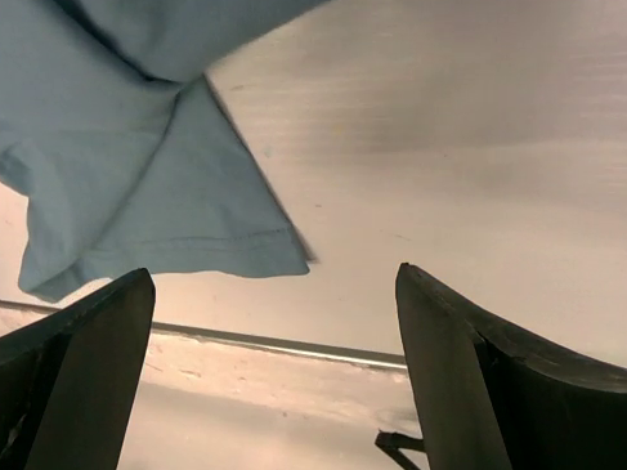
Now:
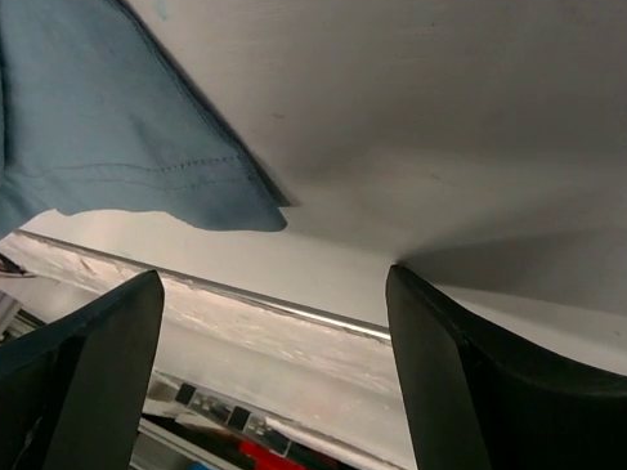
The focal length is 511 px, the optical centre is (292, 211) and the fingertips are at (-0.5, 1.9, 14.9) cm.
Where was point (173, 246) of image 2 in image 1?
[206, 303]
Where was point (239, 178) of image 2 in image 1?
[286, 241]
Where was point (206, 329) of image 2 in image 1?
[198, 384]
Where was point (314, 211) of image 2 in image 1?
[328, 265]
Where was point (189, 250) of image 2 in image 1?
[219, 305]
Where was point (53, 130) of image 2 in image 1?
[150, 217]
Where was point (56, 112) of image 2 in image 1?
[161, 205]
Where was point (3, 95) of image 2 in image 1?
[128, 194]
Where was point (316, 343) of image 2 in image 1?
[304, 378]
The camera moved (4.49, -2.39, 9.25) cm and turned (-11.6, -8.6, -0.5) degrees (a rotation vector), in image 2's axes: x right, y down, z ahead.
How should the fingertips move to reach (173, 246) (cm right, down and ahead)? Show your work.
Same point in image 1: (206, 303)
Lens distortion: small
Corrected for the turn = (206, 303) rotated by (11.6, 8.6, 0.5) degrees = (284, 197)
Parallax in x = 284 - 173 = 111 px
Pixels from centre = 284 - 292 = -8 px
Depth = (focal length · move right - pixels from centre · move ahead) / parallax = (511 · 4.49 - (-8) · 9.25) / 111 = (2294.39 - (-74)) / 111 = 2368.39 / 111 = 21.3 cm
Right of the camera = (x - centre x) · depth / focal length = (173 - 292) · 21.3 / 511 = -5.0 cm
Down from the camera = (y - centre y) · depth / focal length = (246 - 211) · 21.3 / 511 = 1.5 cm
From the fingertips = (right, down, depth) - fingertips = (-5.0, 1.5, 21.3) - (-0.5, 1.9, 14.9) = (-4.5, -0.4, 6.4) cm
Between the fingers? no
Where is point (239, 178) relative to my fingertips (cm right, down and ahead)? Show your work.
Same point in image 1: (286, 241)
Lens distortion: small
Corrected for the turn = (286, 241) rotated by (11.6, 8.6, 0.5) degrees = (364, 137)
Parallax in x = 364 - 239 = 125 px
Pixels from centre = 364 - 292 = 72 px
Depth = (focal length · move right - pixels from centre · move ahead) / parallax = (511 · 4.49 - 72 · 9.25) / 125 = (2294.39 - 666) / 125 = 1628.39 / 125 = 13.0 cm
Right of the camera = (x - centre x) · depth / focal length = (239 - 292) · 13.0 / 511 = -1.3 cm
Down from the camera = (y - centre y) · depth / focal length = (178 - 211) · 13.0 / 511 = -0.8 cm
From the fingertips = (right, down, depth) - fingertips = (-1.3, -0.8, 13.0) - (-0.5, 1.9, 14.9) = (-0.8, -2.7, -1.9) cm
Between the fingers? no
